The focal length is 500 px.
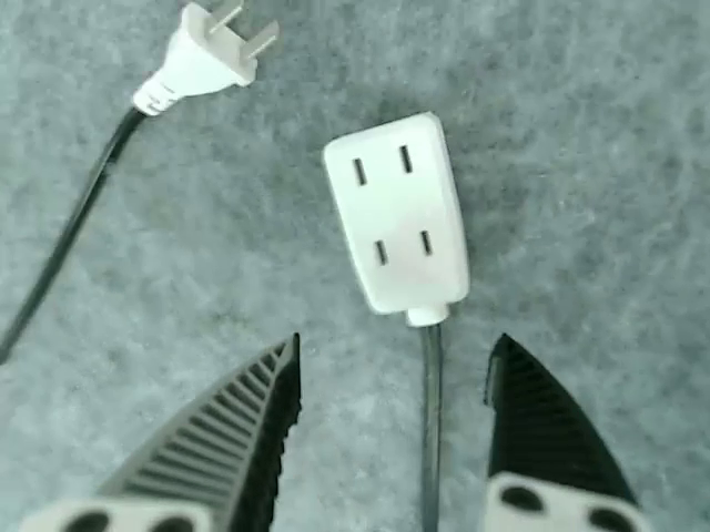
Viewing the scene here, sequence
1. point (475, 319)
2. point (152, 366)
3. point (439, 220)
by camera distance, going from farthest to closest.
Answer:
point (152, 366) → point (475, 319) → point (439, 220)

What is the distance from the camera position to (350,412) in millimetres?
167

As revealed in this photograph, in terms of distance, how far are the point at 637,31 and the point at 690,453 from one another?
0.12 m

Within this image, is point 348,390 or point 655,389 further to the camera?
point 348,390

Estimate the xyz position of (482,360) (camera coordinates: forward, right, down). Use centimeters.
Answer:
(15.2, 3.9, 2.8)

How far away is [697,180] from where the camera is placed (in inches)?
4.99

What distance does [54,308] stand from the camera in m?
0.19

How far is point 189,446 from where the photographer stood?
0.09m

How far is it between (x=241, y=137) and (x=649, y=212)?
11.9 centimetres

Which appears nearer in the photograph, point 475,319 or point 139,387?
point 475,319

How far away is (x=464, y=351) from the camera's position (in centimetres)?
15.3

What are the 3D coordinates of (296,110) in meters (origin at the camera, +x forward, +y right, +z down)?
(0.151, -0.017, -0.047)

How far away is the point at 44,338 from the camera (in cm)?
19.8

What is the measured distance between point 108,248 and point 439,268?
0.12 meters

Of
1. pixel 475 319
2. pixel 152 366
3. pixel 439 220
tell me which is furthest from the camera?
pixel 152 366

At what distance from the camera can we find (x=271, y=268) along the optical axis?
0.16 meters

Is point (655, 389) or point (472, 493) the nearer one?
point (655, 389)

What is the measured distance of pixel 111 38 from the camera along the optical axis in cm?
16.4

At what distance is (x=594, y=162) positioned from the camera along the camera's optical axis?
0.13 m

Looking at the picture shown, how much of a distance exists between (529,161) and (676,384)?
0.07m

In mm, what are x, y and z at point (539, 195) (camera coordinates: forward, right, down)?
(137, 51, -20)

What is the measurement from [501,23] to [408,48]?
2.5 cm

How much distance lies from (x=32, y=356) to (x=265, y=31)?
0.16 m
